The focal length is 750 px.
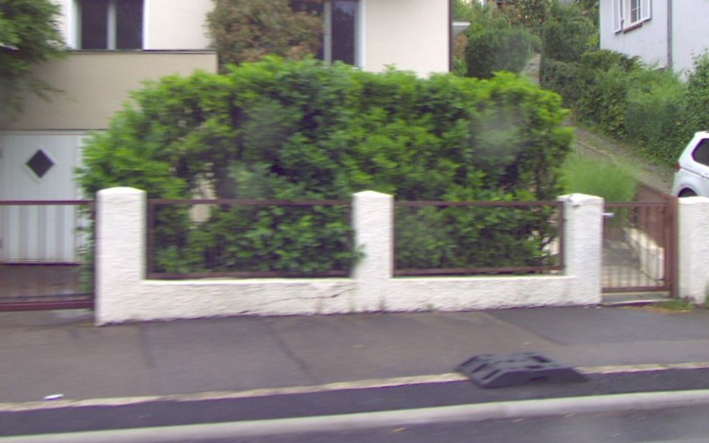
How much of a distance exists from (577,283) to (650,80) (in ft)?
39.5

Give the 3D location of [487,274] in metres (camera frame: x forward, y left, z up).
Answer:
(7.77, -1.31, -0.50)

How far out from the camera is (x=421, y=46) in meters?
13.9

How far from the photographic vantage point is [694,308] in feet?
27.9

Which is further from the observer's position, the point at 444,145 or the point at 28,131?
the point at 28,131

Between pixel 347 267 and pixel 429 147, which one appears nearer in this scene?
pixel 347 267

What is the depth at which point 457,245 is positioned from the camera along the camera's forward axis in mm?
7967

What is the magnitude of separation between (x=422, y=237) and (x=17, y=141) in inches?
283

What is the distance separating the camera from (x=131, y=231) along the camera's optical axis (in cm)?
643

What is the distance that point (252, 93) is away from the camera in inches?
290

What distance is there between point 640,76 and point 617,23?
25.2ft

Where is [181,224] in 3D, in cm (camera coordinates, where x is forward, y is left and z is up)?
(702, 166, -3)

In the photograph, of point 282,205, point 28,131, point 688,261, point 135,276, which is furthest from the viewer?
point 28,131

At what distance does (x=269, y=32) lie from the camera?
41.4ft

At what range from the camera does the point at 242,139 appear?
7442 millimetres

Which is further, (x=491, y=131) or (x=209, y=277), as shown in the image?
(x=491, y=131)

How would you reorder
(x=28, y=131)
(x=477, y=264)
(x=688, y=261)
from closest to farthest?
1. (x=477, y=264)
2. (x=688, y=261)
3. (x=28, y=131)

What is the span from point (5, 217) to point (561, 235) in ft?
27.4

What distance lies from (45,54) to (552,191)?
666cm

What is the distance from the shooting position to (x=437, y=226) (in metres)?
7.87

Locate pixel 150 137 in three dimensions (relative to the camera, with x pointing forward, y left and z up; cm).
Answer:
(703, 198, 77)

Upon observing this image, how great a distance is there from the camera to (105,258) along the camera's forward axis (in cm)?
636

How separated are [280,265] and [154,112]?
182 centimetres
